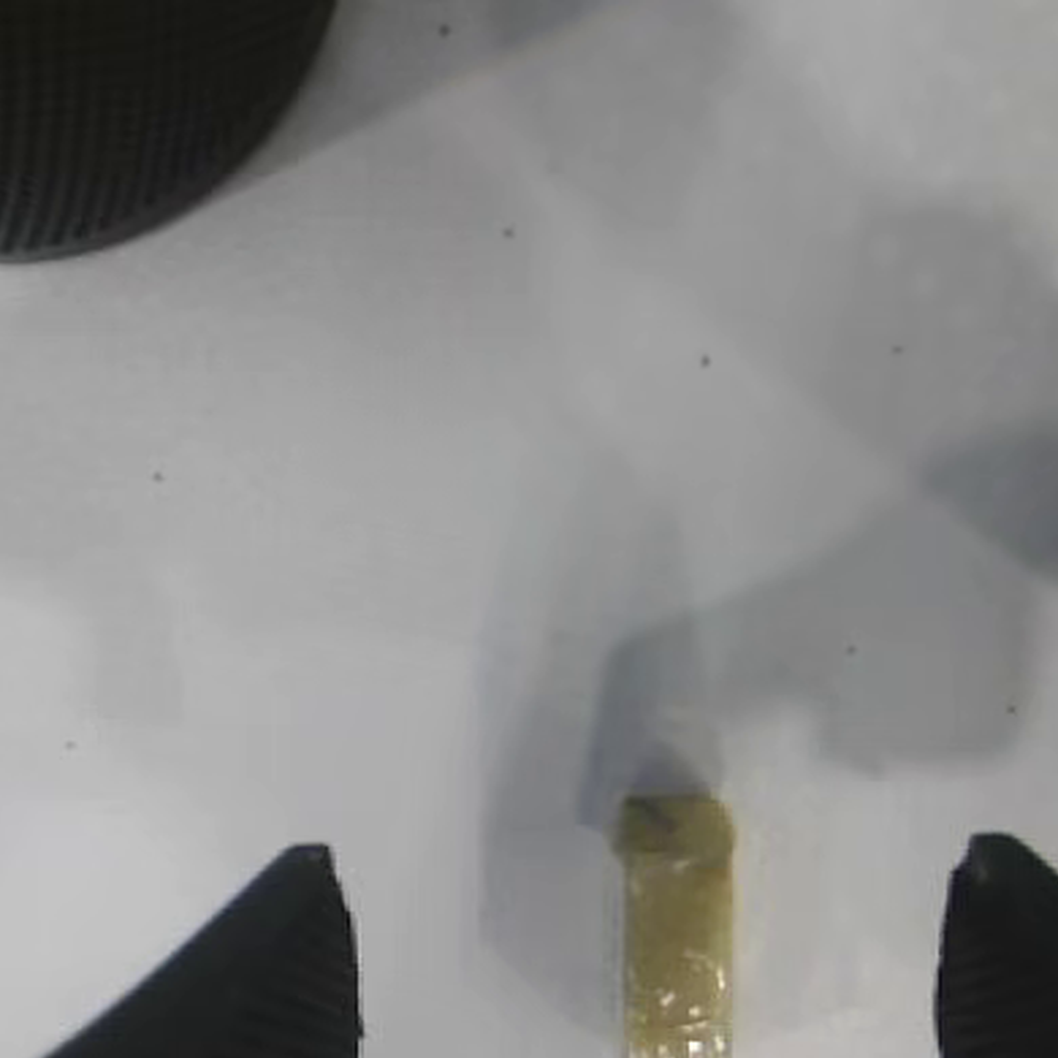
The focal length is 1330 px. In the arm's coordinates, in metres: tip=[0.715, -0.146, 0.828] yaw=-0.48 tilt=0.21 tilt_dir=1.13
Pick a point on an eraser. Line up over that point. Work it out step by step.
Eraser: pixel (679, 977)
Where the gripper would land: (635, 778)
Offset right in the picture ~ 0.005 m
Offset up in the picture ~ -0.016 m
Picture right, in the arm's axes = (cos(yaw), sin(yaw)) = (cos(-0.48), sin(-0.48)) = (0.887, -0.462)
Picture up, in the arm's axes = (-sin(yaw), cos(yaw)) = (0.462, 0.887)
Move = offset right * picture right + offset up * picture up = 0.005 * (0.887, -0.462) + (-0.016) * (0.462, 0.887) = (-0.003, -0.017) m
Target = tip + move = (0.715, -0.146) + (-0.003, -0.017) = (0.712, -0.163) m
Distance to move = sqrt((-0.003)**2 + (-0.017)**2) = 0.017 m
Lined up before moving (within 0.02 m)? 0.017 < 0.02, so yes
